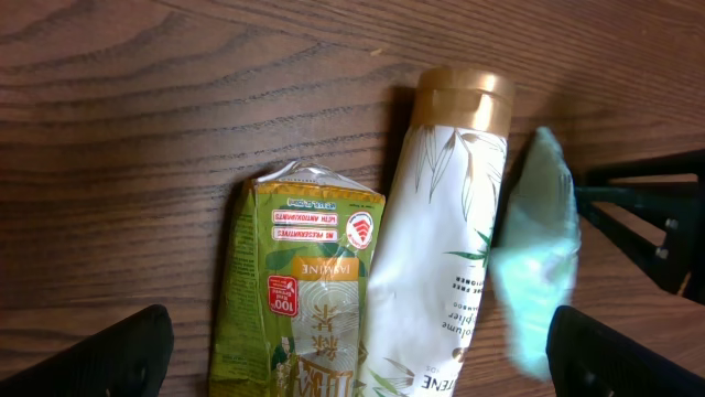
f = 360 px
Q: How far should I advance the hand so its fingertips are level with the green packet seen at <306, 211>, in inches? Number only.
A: 2
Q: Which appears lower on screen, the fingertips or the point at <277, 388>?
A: the point at <277, 388>
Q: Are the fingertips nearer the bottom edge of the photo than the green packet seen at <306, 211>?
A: yes
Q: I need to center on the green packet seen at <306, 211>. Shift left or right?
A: left
